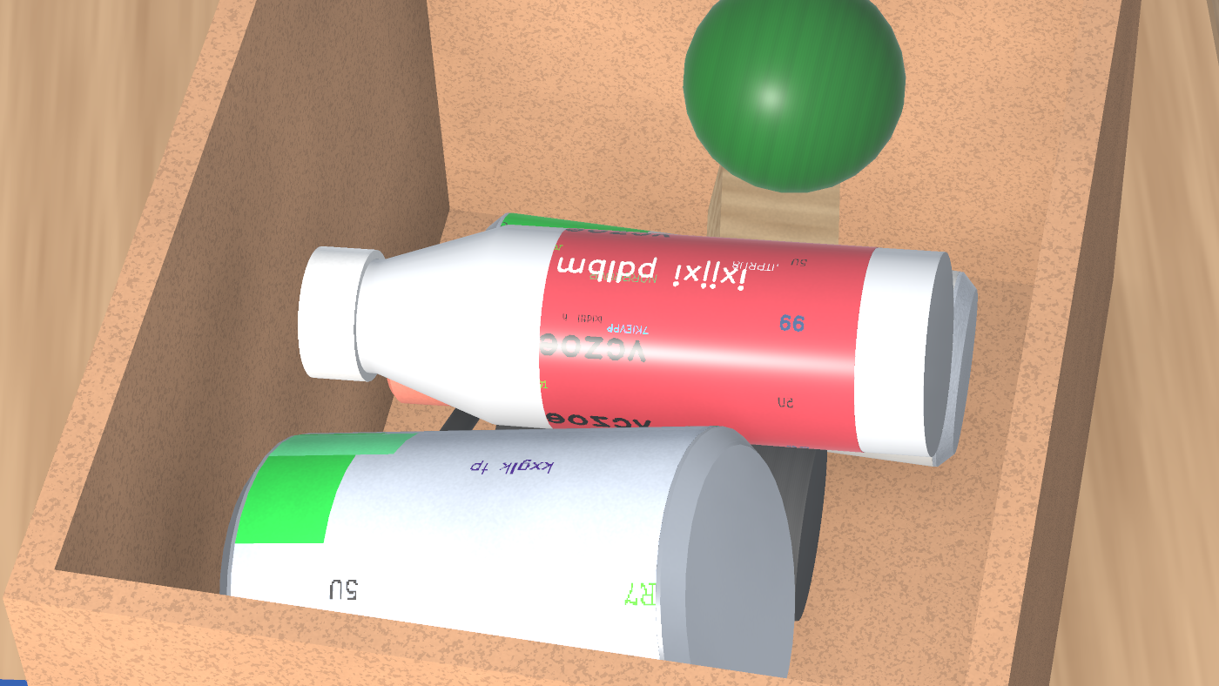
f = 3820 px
Input: which is deeper the bottle at <649, 332> or the spot at pixel <927, 671>
Reply in plain English.
Output: As for the bottle at <649, 332> and the spot at pixel <927, 671>, the farther away is the spot at pixel <927, 671>.
Input: Estimate the distance between the camera and the ball at <794, 90>. Answer in centimeters. Reply in plain English.
Output: Along the camera's viewing axis, the ball at <794, 90> is 94.7 centimeters out.
Input: What's the camera's distance to the spot at pixel <353, 582> in centimeters? Reply in plain English.
Output: By my estimate, the spot at pixel <353, 582> is 82.0 centimeters from the camera.
Input: What's the range from the camera to the spot at pixel <430, 238> in centimeters? Reply in plain English.
Output: Seen from the camera, the spot at pixel <430, 238> lies at a depth of 108.6 centimeters.
Input: Which is nearer in depth, the spot at pixel <915, 565> or the spot at pixel <234, 334>? Reply in plain English.
Output: Measured from the camera, the closer of the spot at pixel <915, 565> and the spot at pixel <234, 334> is the spot at pixel <234, 334>.
Input: Estimate the distance between the camera and the spot at pixel <405, 45>. Answer in centimeters. Reply in plain English.
Output: The camera is separated from the spot at pixel <405, 45> by 102.0 centimeters.
Input: The spot at pixel <752, 190> — depth in centimeters? Reply in plain English.
Output: The scene depth at the spot at pixel <752, 190> is 99.1 centimeters.
